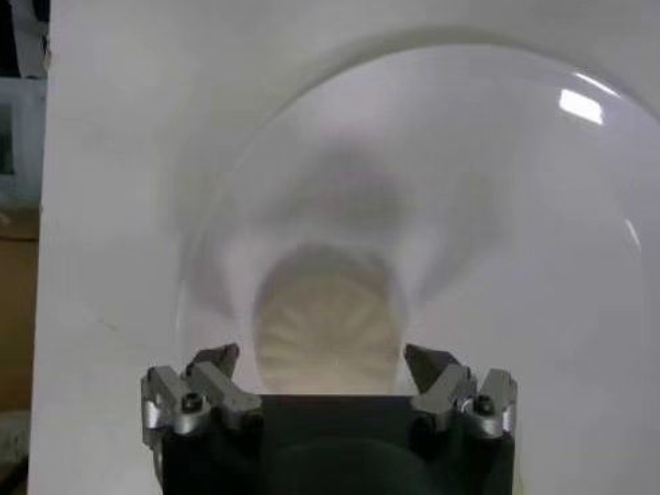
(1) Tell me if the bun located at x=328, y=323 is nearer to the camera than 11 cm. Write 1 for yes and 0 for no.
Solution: 0
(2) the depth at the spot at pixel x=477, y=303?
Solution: approximately 27.1 cm
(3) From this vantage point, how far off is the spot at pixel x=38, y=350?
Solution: approximately 25.5 cm
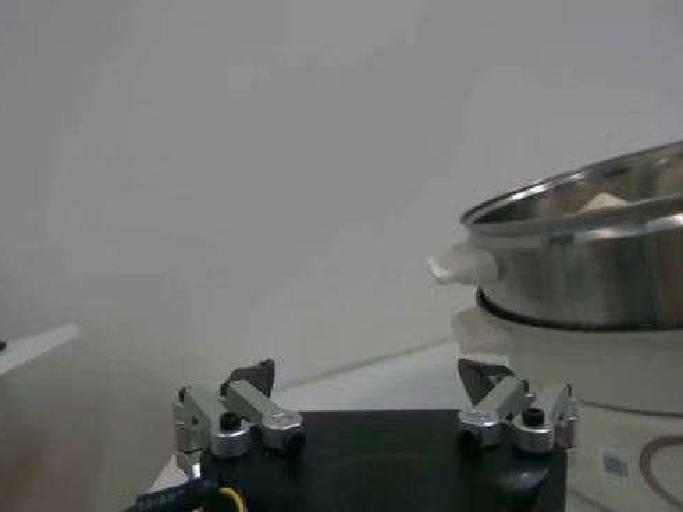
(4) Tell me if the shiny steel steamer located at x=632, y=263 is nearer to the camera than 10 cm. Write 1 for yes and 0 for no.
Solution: 0
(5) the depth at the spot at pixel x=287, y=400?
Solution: approximately 68.1 cm
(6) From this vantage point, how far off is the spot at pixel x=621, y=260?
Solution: approximately 25.2 cm
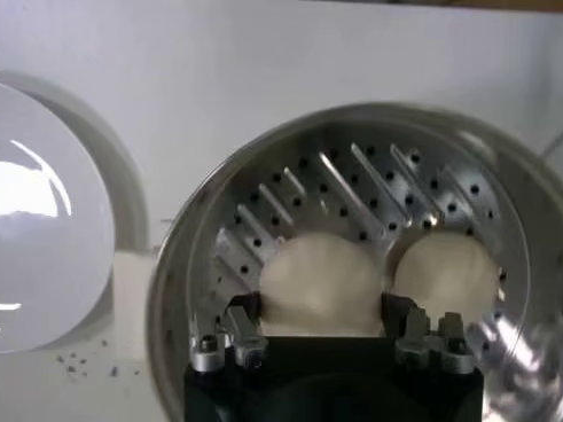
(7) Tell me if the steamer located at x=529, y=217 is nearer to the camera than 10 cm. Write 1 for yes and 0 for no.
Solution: 0
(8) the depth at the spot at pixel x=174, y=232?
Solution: approximately 22.7 cm
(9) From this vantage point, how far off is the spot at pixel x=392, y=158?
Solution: approximately 28.5 cm
